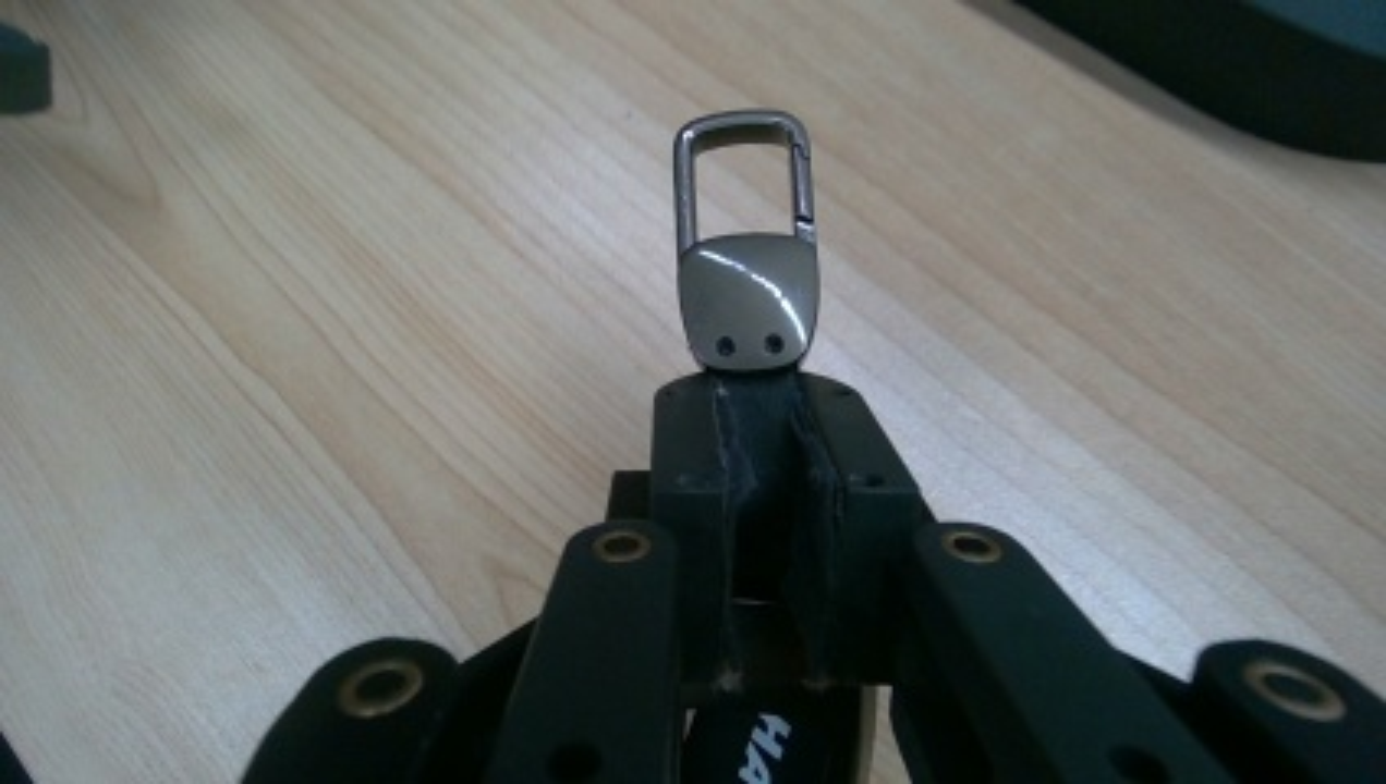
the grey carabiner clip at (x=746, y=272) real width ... 0.6 inches
